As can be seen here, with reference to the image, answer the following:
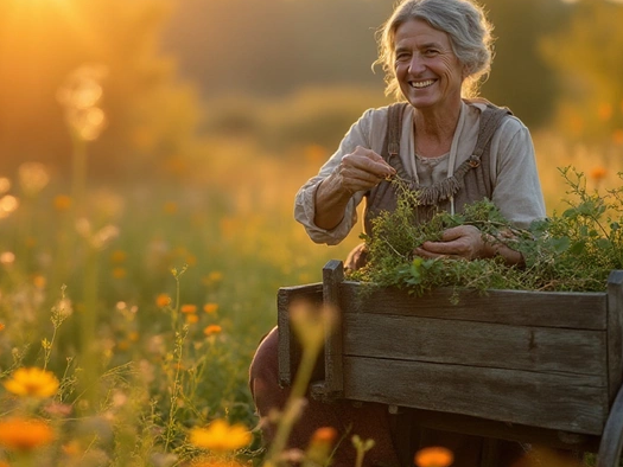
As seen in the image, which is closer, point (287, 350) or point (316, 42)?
point (287, 350)

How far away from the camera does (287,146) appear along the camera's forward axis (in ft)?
92.0

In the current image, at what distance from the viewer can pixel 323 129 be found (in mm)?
28343

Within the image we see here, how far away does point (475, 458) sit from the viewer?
10.1 ft

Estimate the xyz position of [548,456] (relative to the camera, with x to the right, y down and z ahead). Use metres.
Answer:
(0.78, 0.74, 2.97)

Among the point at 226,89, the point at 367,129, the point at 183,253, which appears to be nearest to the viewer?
the point at 367,129

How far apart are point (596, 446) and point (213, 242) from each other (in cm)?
520

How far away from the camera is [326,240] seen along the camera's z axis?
3265 millimetres

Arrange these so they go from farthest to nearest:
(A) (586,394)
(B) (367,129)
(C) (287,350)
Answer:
(B) (367,129)
(C) (287,350)
(A) (586,394)

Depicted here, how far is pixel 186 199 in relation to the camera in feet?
34.9

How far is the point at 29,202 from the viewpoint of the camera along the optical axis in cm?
693

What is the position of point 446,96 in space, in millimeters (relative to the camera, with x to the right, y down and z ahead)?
(491, -498, 3282)

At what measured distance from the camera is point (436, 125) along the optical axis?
10.9ft

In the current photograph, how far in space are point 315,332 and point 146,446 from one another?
3.30ft

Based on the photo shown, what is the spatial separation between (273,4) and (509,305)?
6128 cm

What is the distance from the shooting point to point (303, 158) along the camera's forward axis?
1523 cm

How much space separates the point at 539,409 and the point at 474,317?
29 cm

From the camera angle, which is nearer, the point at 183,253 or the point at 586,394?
the point at 586,394

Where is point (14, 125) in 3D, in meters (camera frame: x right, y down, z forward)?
(-5.55, -2.03, 16.73)

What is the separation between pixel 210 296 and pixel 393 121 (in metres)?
2.35

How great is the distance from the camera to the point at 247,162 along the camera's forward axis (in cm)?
1876

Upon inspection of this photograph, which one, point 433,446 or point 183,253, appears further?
point 183,253

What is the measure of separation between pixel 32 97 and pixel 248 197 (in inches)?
344
